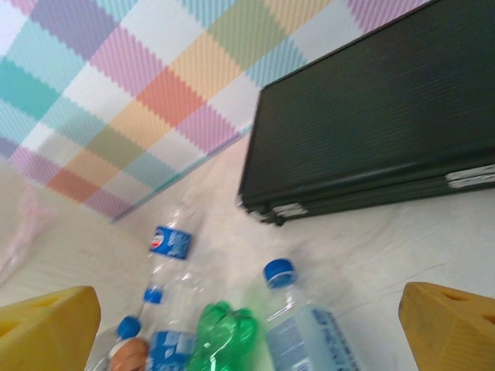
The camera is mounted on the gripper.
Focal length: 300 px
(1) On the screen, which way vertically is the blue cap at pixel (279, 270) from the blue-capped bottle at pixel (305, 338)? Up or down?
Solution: up
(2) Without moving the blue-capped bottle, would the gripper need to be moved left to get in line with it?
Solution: nope
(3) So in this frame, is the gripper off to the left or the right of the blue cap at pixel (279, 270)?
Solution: left
